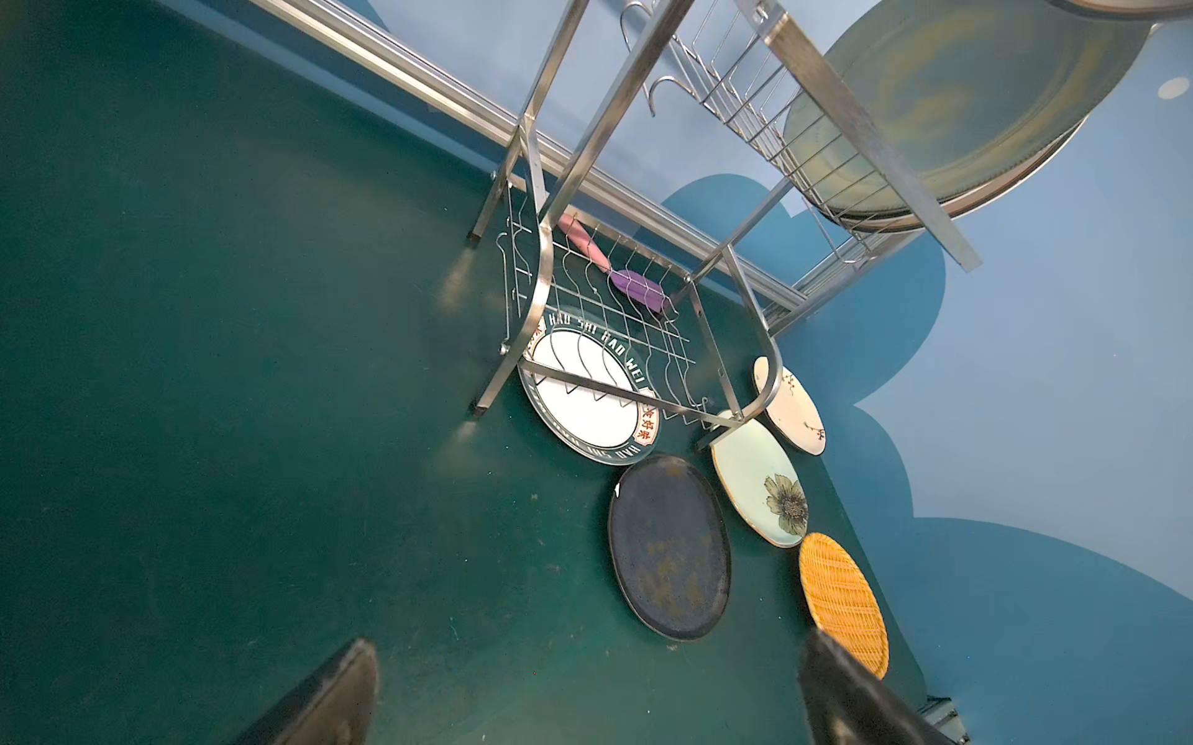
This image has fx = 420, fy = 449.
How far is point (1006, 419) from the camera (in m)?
0.649
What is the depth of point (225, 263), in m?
0.328
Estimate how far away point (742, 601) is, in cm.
47.9
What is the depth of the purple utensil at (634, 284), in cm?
65.5
